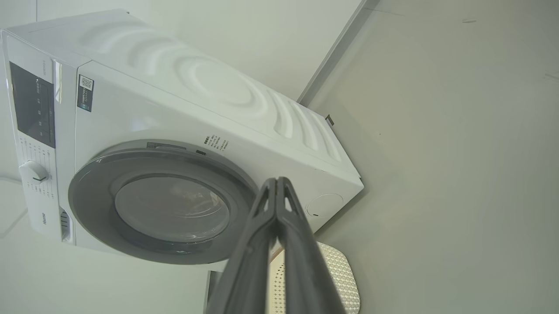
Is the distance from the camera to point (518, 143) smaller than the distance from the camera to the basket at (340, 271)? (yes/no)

yes

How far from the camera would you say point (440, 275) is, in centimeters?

38.9

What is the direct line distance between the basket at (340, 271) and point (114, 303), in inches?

49.8

